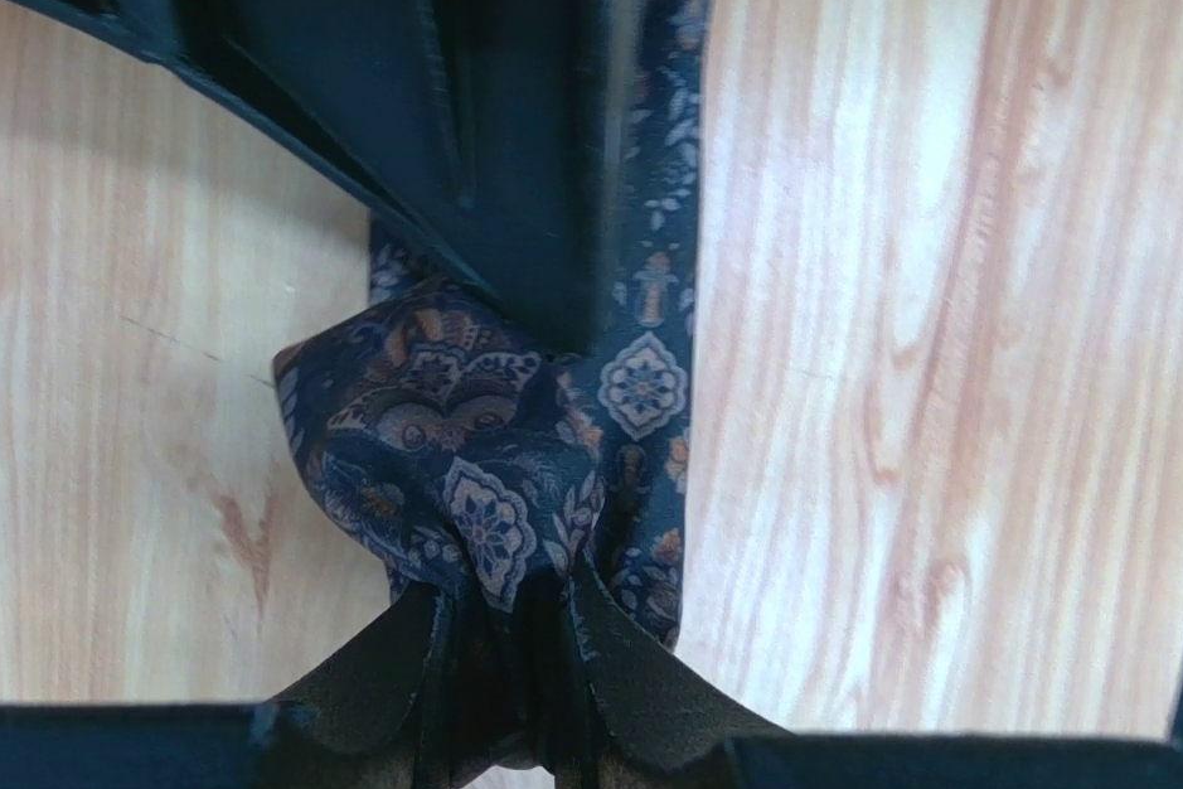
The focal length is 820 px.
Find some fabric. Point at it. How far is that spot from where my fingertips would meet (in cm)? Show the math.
Where the fingertips would meet: at (509, 562), depth ≈ 14.9 cm
Fabric: at (488, 451), depth ≈ 12.9 cm
Ahead = object depth - fingertip depth = 12.9 - 14.9 = -2.0 cm
Right of the fingertips ≈ -0.3 cm
Down from the fingertips ≈ -2.0 cm
Total distance = √(ahead² + right² + down²) = √((-2.0)² + (-0.3)² + (-2.0)²) = 2.8 cm
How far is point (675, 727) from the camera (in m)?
0.072
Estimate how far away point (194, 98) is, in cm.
15.4
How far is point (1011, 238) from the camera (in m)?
0.163
